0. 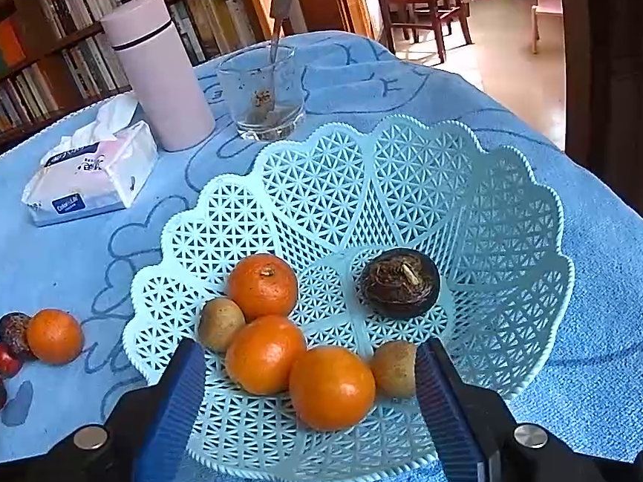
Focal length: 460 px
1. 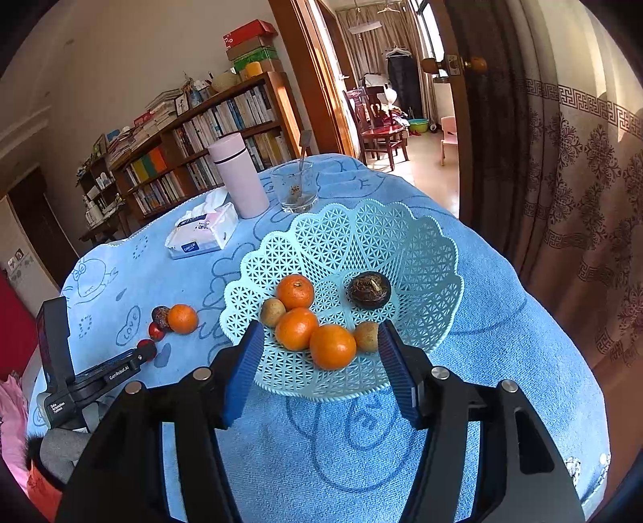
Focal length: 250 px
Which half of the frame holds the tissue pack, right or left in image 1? Left
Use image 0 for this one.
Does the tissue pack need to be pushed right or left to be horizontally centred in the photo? Right
